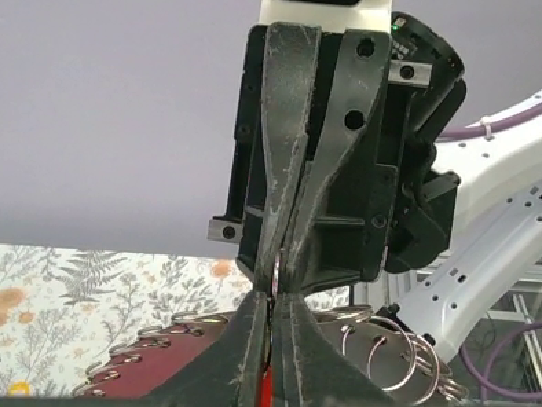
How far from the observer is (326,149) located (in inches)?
7.42

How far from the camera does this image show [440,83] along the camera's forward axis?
0.299 m

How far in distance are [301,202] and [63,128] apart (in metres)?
0.700

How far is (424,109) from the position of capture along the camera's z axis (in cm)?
30.0

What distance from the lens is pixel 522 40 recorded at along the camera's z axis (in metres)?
0.646

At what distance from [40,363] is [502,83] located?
26.53 inches

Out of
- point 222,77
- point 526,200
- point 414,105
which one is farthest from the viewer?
point 222,77

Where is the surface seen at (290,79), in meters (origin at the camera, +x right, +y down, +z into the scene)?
(0.008, -0.048, 0.210)

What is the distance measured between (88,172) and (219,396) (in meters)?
0.799

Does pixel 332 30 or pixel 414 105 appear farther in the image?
pixel 414 105

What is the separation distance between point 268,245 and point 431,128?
201 millimetres

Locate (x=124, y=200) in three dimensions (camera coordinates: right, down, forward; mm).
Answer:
(-229, -5, 843)

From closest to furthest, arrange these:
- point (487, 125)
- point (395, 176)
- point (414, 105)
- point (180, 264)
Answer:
1. point (395, 176)
2. point (414, 105)
3. point (487, 125)
4. point (180, 264)

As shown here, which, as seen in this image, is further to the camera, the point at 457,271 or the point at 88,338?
the point at 88,338

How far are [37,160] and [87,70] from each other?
17.8 cm

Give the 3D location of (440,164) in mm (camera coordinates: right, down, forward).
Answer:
(119, -27, 373)

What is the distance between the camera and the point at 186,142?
77.7cm

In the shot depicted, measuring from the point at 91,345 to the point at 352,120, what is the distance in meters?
0.576

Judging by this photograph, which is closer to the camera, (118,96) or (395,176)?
(395,176)

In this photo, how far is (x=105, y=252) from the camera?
833 millimetres

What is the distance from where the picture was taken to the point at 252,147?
0.721 ft

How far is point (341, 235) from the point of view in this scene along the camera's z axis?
0.214m

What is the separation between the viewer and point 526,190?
480mm
